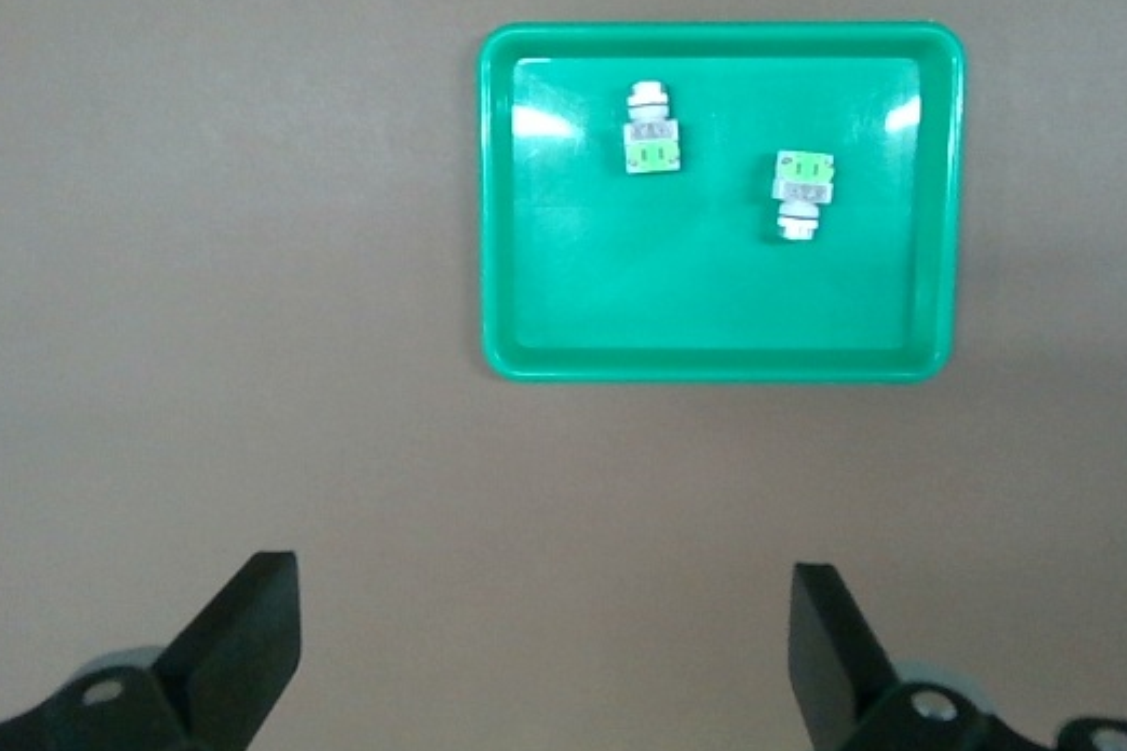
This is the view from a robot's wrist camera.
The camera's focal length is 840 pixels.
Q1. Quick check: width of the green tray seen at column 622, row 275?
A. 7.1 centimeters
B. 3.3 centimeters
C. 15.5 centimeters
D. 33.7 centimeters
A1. D

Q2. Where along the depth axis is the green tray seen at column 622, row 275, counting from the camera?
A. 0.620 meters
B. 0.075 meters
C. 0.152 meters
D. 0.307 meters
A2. A

